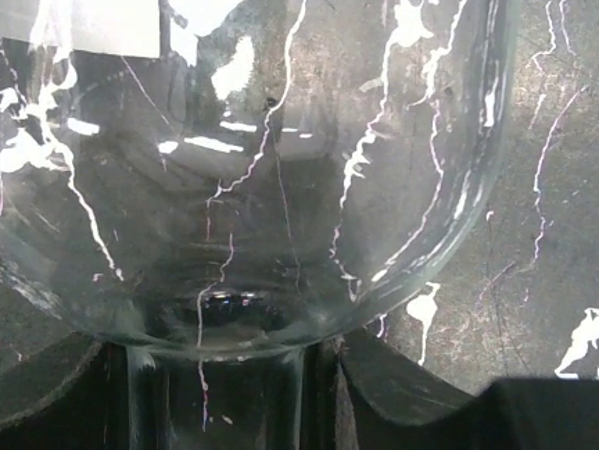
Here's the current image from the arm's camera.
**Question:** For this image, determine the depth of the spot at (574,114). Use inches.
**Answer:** approximately 5.7 inches

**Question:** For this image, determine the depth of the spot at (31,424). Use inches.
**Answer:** approximately 2.4 inches

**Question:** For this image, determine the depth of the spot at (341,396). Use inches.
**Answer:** approximately 3.2 inches

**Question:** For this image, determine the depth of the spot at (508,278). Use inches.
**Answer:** approximately 5.9 inches

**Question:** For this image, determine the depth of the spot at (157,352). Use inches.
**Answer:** approximately 3.9 inches

